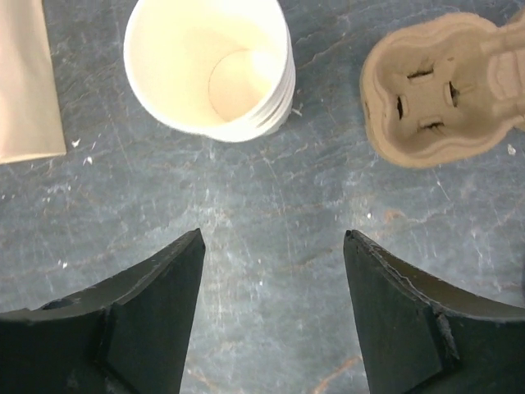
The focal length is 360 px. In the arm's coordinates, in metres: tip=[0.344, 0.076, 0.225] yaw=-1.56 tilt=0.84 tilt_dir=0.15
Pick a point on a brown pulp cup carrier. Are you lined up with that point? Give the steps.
Brown pulp cup carrier: at (465, 78)
Spot straight below the gripper: (307, 201)
Gap right in the image ≈ 0.130 m
Gap up in the image ≈ 0.105 m
Image right, in the arm's axes = (cos(yaw), sin(yaw)) = (cos(-1.56), sin(-1.56)) = (0.011, -1.000)
Image up, in the arm's axes = (-sin(yaw), cos(yaw)) = (1.000, 0.011)
Move = gap right × image right + gap up × image up = 0.130 × (0.011, -1.000) + 0.105 × (1.000, 0.011) = (0.106, -0.129) m
Goal = tip + move = (0.344, 0.076) + (0.106, -0.129) = (0.450, -0.053) m
Length of the move = √(0.106² + (-0.129)²) = 0.167 m
Lined up (within 0.02 m)? 0.167 ≥ 0.02, so no
